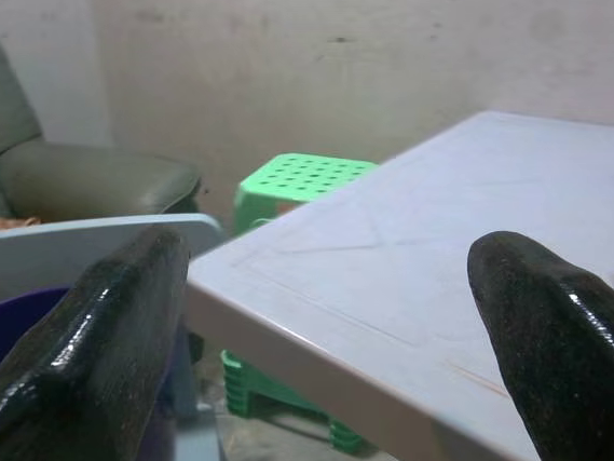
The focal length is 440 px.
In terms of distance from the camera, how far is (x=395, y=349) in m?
0.235

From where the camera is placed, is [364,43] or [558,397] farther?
[364,43]

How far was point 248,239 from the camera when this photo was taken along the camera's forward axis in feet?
1.098

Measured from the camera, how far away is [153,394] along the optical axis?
3.15 inches

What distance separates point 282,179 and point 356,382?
68.4 centimetres

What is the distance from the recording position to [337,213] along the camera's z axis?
38.6 centimetres

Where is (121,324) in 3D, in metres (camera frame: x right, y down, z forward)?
(-0.028, 0.014, 0.065)

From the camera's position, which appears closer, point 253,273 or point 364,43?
point 253,273

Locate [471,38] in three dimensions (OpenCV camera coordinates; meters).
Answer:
(0.325, -0.382, 0.867)

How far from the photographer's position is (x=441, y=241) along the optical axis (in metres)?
0.351

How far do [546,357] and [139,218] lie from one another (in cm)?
60.4

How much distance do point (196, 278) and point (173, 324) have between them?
19.9cm

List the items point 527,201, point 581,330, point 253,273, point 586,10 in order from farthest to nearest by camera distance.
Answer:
point 586,10
point 527,201
point 253,273
point 581,330

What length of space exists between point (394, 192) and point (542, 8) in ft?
2.153

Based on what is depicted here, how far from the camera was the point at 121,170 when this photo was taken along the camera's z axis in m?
0.939

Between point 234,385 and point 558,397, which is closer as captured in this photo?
point 558,397

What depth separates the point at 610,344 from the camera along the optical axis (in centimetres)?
6.2

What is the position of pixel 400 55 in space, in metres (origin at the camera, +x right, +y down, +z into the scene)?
(0.199, -0.372, 0.927)

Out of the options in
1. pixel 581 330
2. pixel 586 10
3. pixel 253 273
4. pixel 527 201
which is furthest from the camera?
pixel 586 10

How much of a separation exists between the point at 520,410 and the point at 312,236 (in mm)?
265

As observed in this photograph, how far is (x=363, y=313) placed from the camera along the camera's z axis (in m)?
0.260

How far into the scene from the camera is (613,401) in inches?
2.42

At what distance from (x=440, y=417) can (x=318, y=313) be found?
0.089 metres
